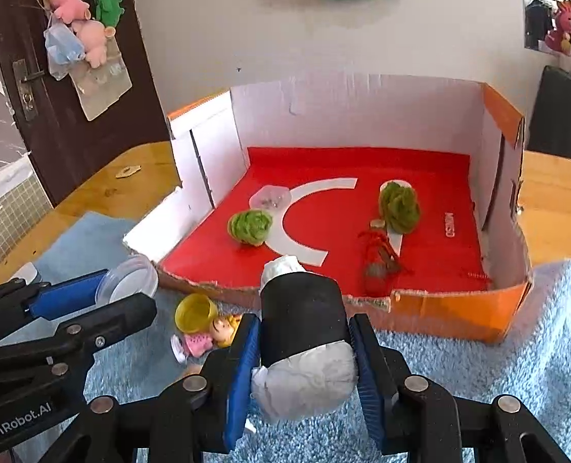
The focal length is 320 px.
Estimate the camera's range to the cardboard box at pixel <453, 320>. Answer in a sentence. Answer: The cardboard box at pixel <453, 320> sits about 145 millimetres away.
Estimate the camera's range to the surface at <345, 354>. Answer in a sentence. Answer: The surface at <345, 354> sits about 97 millimetres away.
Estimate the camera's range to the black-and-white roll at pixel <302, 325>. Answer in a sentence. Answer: The black-and-white roll at pixel <302, 325> sits about 106 millimetres away.
